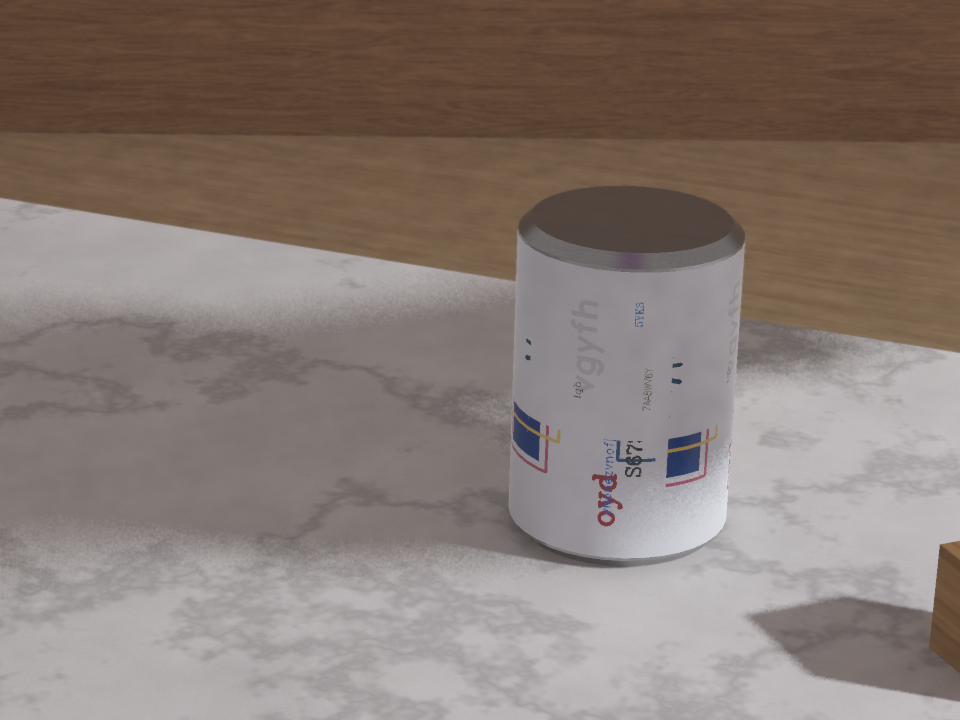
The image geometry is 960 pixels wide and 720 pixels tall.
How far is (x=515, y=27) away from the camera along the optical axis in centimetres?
419.8

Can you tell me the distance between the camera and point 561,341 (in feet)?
2.753

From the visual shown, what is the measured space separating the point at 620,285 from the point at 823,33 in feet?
11.402

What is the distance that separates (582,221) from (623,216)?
1.5 cm

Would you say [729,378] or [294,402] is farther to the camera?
[294,402]

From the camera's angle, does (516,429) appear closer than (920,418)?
Yes

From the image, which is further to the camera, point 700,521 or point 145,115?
point 145,115

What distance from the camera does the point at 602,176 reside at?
409.8 centimetres

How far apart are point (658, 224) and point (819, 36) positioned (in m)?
3.446

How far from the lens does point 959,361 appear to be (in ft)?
3.408

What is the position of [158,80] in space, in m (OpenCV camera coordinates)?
(-0.515, -0.448, 4.204)

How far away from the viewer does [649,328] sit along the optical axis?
2.722 feet

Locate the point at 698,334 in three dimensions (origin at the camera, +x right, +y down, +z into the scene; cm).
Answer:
(7.0, -0.8, 83.7)

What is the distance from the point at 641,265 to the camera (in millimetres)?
822

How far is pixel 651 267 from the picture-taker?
822mm

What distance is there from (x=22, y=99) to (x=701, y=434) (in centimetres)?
347.6

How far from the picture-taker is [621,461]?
0.847 metres
